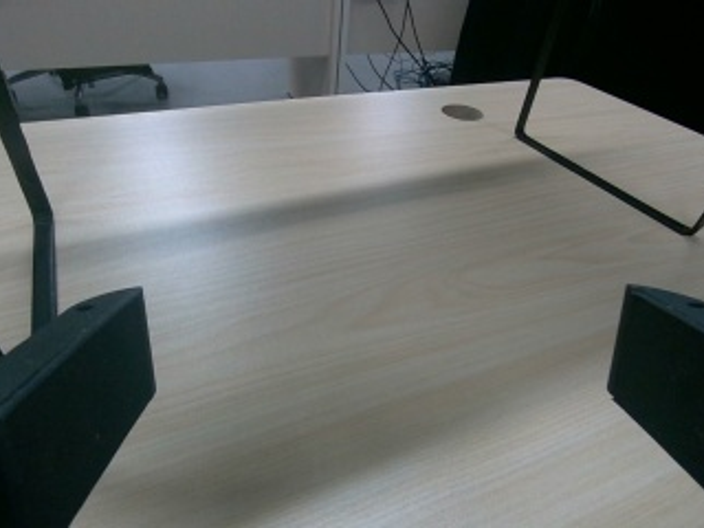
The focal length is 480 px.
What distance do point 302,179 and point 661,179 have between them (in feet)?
0.98

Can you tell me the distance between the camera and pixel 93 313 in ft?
0.26

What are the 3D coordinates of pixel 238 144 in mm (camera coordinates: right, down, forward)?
(-95, -100, 395)

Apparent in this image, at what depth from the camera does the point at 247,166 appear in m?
0.36

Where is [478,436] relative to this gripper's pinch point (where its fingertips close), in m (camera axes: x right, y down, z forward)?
(0.044, 0.062, 0.079)

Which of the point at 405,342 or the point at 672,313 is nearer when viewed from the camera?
the point at 672,313

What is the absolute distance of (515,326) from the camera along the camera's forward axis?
0.806 feet

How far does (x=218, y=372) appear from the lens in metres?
0.21

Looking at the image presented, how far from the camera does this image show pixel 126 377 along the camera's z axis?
0.08 meters

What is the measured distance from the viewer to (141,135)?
15.56 inches

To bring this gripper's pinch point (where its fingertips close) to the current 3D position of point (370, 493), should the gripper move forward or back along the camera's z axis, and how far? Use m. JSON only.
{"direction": "forward", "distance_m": 0.058}

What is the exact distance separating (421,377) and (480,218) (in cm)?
15.0

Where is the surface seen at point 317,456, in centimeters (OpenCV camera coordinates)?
(-1.3, 7.3, 18.1)

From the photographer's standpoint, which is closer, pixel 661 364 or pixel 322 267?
pixel 661 364

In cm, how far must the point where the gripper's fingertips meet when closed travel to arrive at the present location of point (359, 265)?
16.3

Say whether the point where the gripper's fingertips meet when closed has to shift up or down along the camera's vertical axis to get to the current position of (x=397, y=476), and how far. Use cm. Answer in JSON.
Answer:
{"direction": "down", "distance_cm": 7.1}

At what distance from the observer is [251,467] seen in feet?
0.58

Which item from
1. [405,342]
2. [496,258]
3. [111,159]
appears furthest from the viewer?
[111,159]

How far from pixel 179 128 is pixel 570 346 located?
13.74 inches

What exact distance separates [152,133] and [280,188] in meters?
0.14

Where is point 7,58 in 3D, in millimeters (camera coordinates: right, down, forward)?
(-974, -582, 1317)

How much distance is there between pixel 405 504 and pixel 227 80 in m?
2.35

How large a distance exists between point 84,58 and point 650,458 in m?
1.64

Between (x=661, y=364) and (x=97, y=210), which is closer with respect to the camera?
(x=661, y=364)

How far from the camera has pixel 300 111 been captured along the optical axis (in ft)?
1.51

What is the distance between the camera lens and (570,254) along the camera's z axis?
30.3cm

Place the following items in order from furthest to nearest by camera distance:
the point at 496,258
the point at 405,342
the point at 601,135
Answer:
the point at 601,135, the point at 496,258, the point at 405,342
